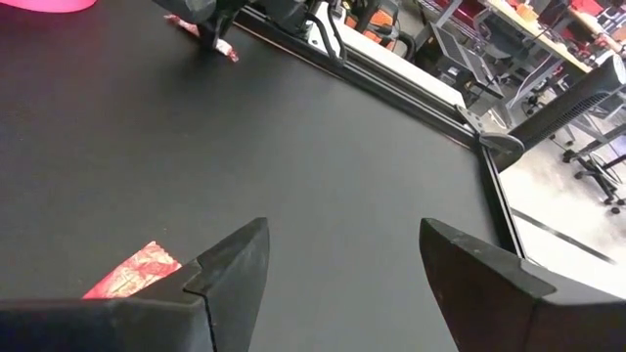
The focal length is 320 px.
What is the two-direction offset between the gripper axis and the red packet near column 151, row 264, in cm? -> The gripper should go 12.1 cm left and 7.3 cm down.
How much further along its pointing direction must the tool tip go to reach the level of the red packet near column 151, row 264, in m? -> That'd be 0.080 m.
